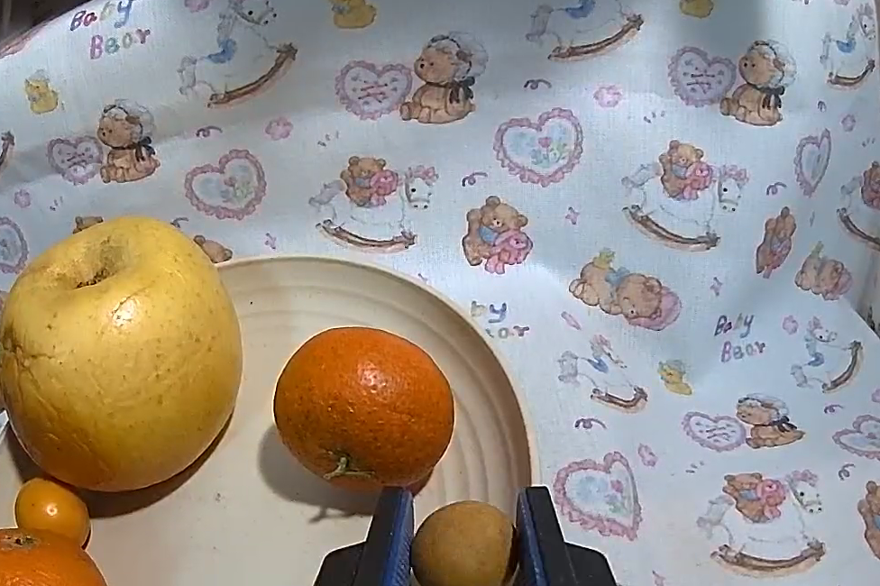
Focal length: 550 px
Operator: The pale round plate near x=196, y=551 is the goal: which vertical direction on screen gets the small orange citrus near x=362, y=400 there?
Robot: down
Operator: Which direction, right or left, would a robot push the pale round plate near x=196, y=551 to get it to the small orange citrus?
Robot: right
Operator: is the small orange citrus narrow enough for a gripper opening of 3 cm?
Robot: no
